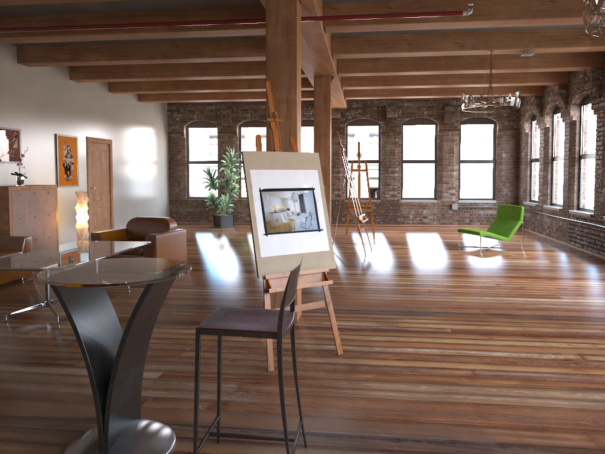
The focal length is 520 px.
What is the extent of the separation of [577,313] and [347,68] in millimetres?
5513

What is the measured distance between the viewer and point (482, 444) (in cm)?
270

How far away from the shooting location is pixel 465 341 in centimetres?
434

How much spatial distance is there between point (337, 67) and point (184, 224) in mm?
7045

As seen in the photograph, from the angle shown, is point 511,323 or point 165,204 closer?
point 511,323

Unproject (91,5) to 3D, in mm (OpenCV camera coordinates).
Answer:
(-2513, -2345, 6227)

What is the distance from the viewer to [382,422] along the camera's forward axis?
2.94 metres

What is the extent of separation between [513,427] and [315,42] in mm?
5180

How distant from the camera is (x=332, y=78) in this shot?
366 inches

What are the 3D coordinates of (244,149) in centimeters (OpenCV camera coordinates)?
(-161, -148, 1447)

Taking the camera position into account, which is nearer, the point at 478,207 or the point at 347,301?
the point at 347,301

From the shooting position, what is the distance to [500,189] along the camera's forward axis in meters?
13.5

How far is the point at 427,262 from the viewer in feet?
26.8

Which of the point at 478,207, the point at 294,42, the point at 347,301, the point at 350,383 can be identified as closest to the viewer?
the point at 350,383

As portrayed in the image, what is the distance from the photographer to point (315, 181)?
13.8 ft

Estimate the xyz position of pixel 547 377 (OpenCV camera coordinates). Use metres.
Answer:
(1.68, 1.19, 3.58)

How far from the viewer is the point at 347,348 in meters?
4.18

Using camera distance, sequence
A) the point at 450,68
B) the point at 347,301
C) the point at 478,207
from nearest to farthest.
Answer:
the point at 347,301 → the point at 450,68 → the point at 478,207

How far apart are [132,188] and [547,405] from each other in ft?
35.4

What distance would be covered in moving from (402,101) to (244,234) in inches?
215

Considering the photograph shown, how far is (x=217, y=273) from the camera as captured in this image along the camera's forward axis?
287 inches

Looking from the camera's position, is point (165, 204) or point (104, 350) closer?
point (104, 350)

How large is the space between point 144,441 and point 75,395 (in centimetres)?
96
